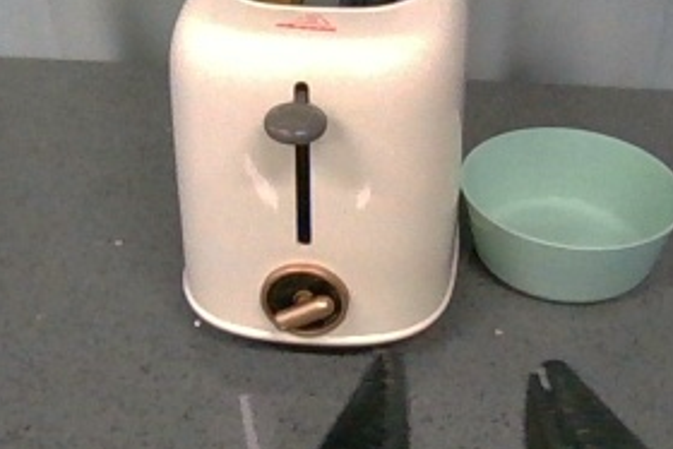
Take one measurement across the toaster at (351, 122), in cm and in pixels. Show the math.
Actual span ≈ 12.1 cm
Endpoints: (174, 122), (460, 122)
Span in the image = 460 - 174 = 286 px
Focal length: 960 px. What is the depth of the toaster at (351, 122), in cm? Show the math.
Depth = focal length · actual span / span in the image = 960 · 12.1 / 286 = 40.6 cm
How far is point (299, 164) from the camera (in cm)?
39.0
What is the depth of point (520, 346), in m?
0.471
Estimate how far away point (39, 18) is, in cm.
73.0
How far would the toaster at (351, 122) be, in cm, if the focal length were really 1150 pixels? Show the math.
Depth = focal length · actual span / span in the image = 1150 · 12.1 / 286 = 48.7 cm
